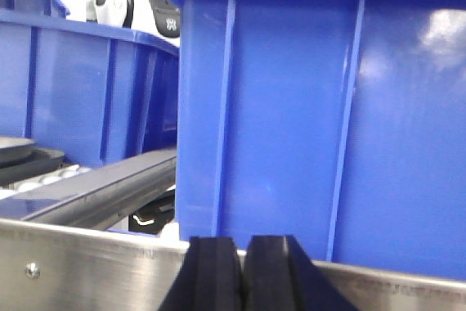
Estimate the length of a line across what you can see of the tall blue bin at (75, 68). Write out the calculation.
Actual size ≈ 15.4 cm
Edge pixels: (63, 150), (82, 23)
Size in the image = √((82 − 63)² + (150 − 23)²) = 128 px
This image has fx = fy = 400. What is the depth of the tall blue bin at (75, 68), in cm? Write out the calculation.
Distance = focal length × actual size / size in the image = 400 × 15.4 / 128 = 48.1 cm
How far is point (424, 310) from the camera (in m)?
0.21
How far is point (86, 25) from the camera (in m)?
0.46
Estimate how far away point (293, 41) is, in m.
0.21
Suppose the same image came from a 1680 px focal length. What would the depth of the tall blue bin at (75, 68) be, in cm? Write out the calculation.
Distance = focal length × actual size / size in the image = 1680 × 15.4 / 128 = 202.1 cm
